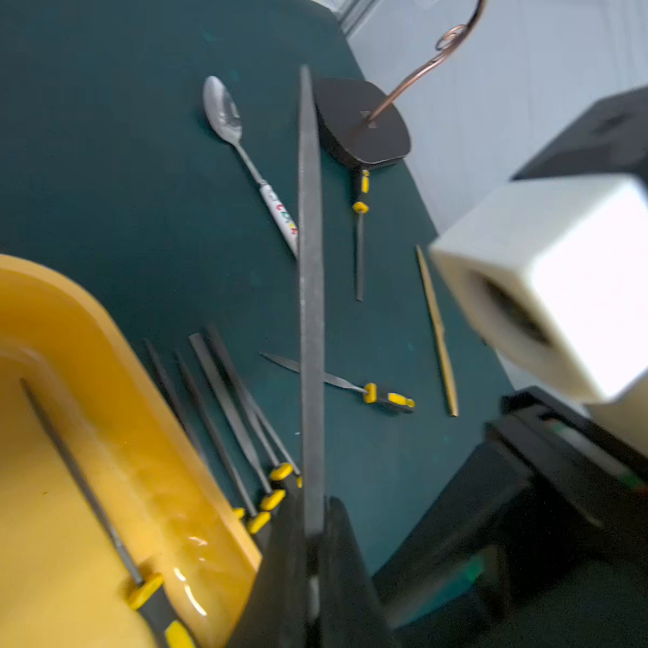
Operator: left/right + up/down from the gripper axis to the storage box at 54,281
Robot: Shift 10.9 cm left and 3.2 cm up.
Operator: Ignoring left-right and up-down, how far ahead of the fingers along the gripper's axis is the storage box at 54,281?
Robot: Looks like 7.8 cm.
